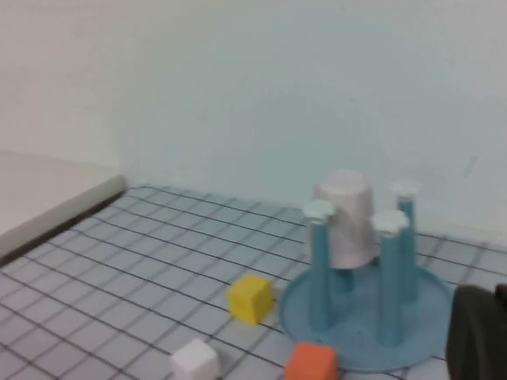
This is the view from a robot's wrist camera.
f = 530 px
Check whether the yellow block measures more than 10 centimetres from side to side. Nope.
How far back from the lens is the yellow block? Measure in centimetres. Approx. 50.1 centimetres.
